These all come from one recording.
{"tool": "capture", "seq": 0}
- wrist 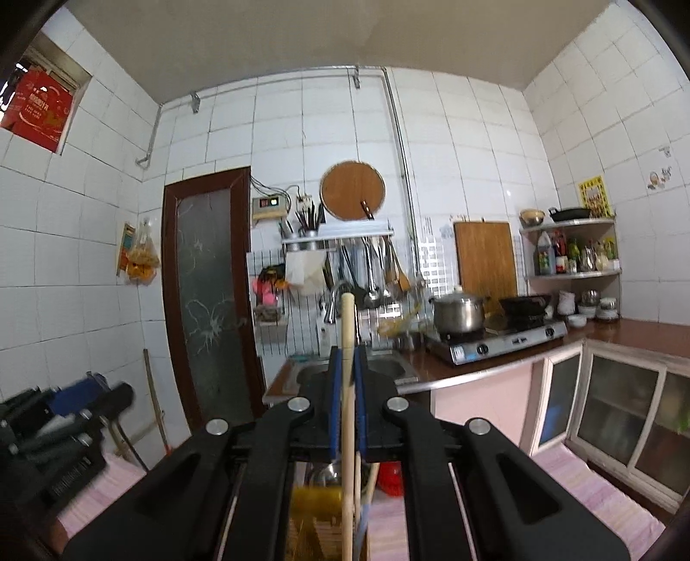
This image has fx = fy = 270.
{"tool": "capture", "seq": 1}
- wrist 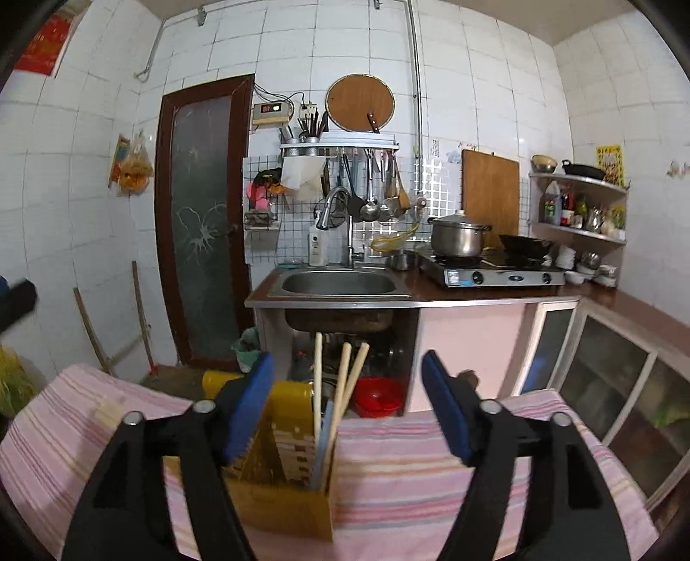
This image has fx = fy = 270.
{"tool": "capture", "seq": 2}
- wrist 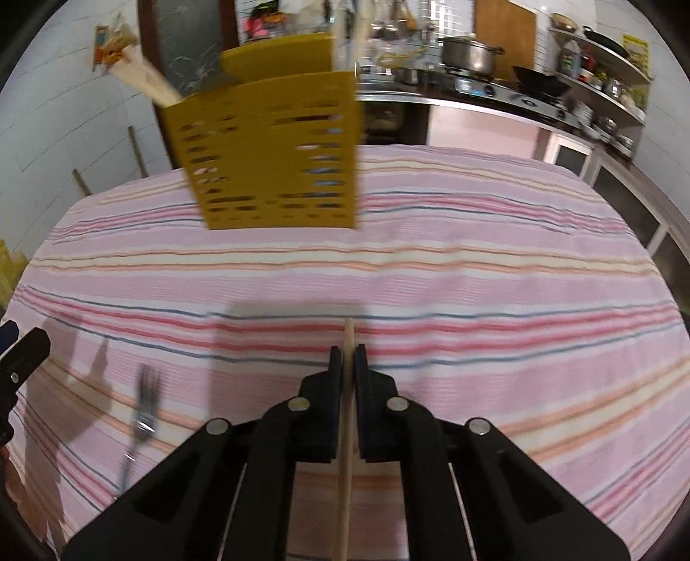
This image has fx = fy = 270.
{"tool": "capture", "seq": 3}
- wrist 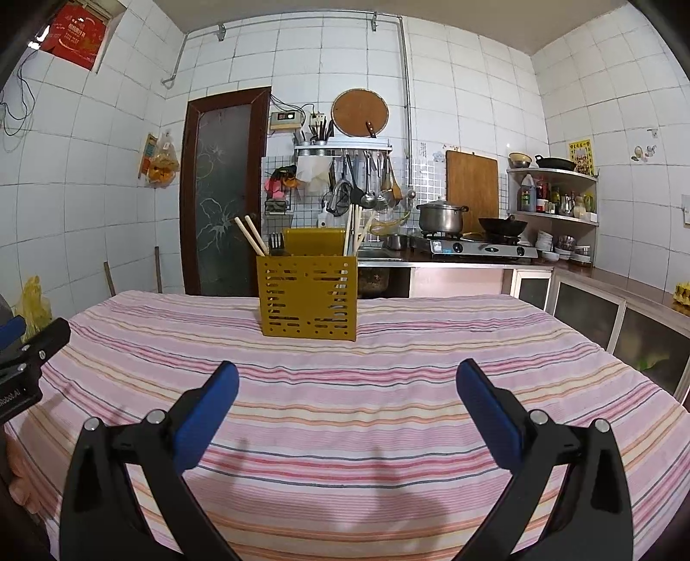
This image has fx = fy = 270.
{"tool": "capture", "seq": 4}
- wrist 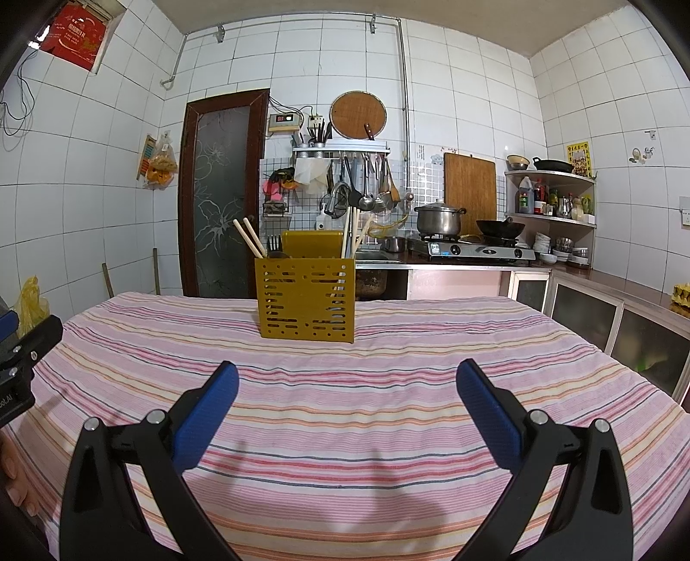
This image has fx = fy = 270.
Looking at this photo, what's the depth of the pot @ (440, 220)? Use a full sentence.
From the look of it, the pot @ (440, 220) is 1.29 meters from the camera.

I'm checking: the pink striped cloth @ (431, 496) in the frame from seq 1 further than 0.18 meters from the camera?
Yes

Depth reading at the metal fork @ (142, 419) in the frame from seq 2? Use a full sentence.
The metal fork @ (142, 419) in the frame from seq 2 has a depth from the camera of 0.11 meters.

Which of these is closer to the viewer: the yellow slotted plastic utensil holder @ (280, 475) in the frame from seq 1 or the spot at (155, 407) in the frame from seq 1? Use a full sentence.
Of the two, the yellow slotted plastic utensil holder @ (280, 475) in the frame from seq 1 and the spot at (155, 407) in the frame from seq 1, the one nearest the camera is the yellow slotted plastic utensil holder @ (280, 475) in the frame from seq 1.

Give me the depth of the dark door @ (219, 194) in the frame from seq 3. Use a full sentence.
The z-distance from the camera to the dark door @ (219, 194) in the frame from seq 3 is 1.60 meters.

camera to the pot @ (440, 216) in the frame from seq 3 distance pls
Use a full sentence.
Along the camera's viewing axis, the pot @ (440, 216) in the frame from seq 3 is 1.28 meters out.

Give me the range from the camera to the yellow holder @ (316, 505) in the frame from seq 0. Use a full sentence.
The camera depth at the yellow holder @ (316, 505) in the frame from seq 0 is 0.21 meters.

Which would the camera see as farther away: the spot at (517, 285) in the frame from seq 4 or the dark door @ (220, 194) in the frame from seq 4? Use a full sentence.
Between the spot at (517, 285) in the frame from seq 4 and the dark door @ (220, 194) in the frame from seq 4, the one lying at greater depth is the dark door @ (220, 194) in the frame from seq 4.

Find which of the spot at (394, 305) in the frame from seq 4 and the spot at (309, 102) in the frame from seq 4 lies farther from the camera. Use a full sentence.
When the spot at (394, 305) in the frame from seq 4 and the spot at (309, 102) in the frame from seq 4 are compared by camera distance, the farther is the spot at (309, 102) in the frame from seq 4.

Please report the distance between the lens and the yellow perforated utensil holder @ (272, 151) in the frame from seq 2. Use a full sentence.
Relative to the camera, the yellow perforated utensil holder @ (272, 151) in the frame from seq 2 sits at a depth of 0.18 meters.

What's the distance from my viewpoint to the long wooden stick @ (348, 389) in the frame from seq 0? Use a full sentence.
In camera coordinates, the long wooden stick @ (348, 389) in the frame from seq 0 has a depth of 0.11 meters.

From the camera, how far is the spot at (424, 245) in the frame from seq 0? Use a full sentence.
The z-distance from the camera to the spot at (424, 245) in the frame from seq 0 is 1.48 meters.

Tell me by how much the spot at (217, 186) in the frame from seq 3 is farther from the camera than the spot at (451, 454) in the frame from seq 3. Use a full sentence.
From the camera, the spot at (217, 186) in the frame from seq 3 is more distant than the spot at (451, 454) in the frame from seq 3 by 1.40 meters.

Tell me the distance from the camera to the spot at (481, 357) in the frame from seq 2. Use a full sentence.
Looking through the camera, the spot at (481, 357) in the frame from seq 2 is about 0.14 meters away.

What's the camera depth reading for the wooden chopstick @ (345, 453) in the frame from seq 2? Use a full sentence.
From the lens, the wooden chopstick @ (345, 453) in the frame from seq 2 is about 0.09 meters away.

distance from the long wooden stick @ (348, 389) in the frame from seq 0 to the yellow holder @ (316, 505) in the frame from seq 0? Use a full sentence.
From the long wooden stick @ (348, 389) in the frame from seq 0 to the yellow holder @ (316, 505) in the frame from seq 0 it is 0.22 meters.

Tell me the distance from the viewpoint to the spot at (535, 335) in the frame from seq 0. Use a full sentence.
The image puts the spot at (535, 335) in the frame from seq 0 at a depth of 1.00 meters.

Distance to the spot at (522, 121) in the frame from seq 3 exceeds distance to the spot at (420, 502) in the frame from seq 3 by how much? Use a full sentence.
The range offset of the spot at (522, 121) in the frame from seq 3 beyond the spot at (420, 502) in the frame from seq 3 is 1.40 meters.

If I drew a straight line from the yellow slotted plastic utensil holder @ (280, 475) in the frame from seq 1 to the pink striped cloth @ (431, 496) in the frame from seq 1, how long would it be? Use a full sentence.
A straight line from the yellow slotted plastic utensil holder @ (280, 475) in the frame from seq 1 to the pink striped cloth @ (431, 496) in the frame from seq 1 would be 0.18 meters long.

